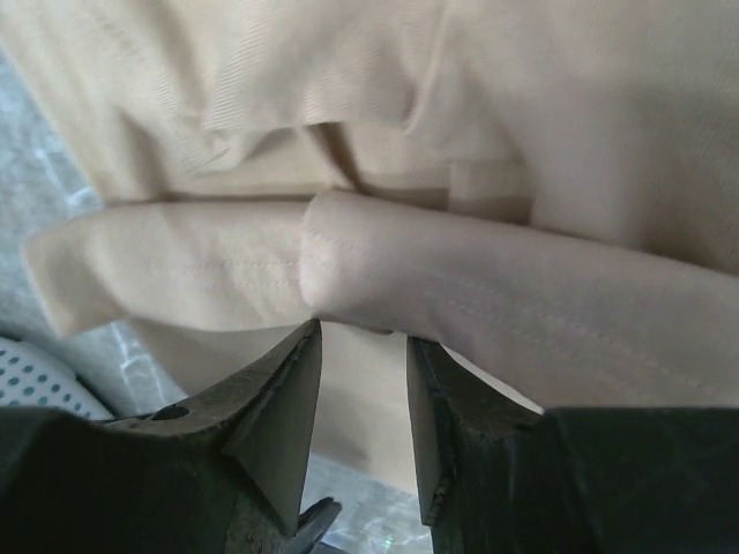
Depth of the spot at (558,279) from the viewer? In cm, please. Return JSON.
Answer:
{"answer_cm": 9.7}
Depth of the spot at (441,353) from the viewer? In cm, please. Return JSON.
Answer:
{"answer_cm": 11.2}
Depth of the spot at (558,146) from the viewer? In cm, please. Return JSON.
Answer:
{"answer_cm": 9.0}
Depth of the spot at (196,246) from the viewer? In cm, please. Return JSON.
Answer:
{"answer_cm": 15.0}
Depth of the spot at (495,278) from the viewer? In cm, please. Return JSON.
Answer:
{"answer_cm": 10.5}
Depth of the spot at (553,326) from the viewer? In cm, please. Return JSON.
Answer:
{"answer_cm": 10.0}
